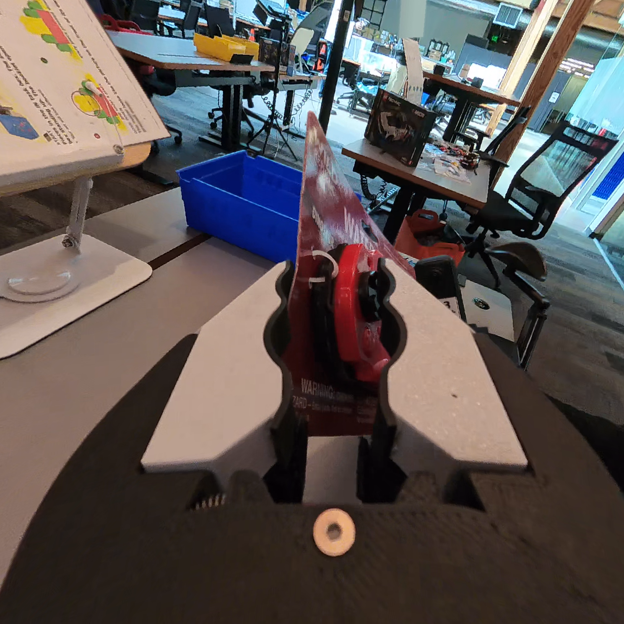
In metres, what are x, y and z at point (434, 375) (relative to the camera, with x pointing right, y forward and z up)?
(0.029, 0.078, -0.015)

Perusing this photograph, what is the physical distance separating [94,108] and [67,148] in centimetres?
7.5

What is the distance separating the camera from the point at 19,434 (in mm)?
336

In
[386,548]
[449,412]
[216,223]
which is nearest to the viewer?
[386,548]

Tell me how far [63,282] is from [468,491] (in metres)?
0.545

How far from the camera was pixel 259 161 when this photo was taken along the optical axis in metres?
0.732

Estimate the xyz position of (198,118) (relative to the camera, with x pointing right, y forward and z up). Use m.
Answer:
(-1.235, 3.768, 2.172)

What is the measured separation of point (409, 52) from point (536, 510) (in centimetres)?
242.7

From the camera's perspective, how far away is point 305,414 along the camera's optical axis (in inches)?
5.92

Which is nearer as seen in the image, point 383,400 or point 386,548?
point 386,548

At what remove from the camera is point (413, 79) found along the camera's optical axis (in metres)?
1.897

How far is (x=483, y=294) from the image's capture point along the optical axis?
27.66 inches

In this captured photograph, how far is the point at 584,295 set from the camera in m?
2.505

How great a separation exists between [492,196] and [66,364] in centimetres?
261.9

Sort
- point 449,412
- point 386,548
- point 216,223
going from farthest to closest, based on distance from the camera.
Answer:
1. point 216,223
2. point 449,412
3. point 386,548

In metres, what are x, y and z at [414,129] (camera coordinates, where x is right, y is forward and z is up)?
(0.518, 1.598, 0.909)

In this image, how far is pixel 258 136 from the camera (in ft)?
11.941

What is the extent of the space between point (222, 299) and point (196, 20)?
18.085 feet

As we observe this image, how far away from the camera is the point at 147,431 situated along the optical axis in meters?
0.071

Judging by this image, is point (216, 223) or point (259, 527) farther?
point (216, 223)

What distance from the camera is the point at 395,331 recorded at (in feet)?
0.319

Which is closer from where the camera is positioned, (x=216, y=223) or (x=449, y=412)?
(x=449, y=412)

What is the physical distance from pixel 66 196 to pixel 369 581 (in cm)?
259.5
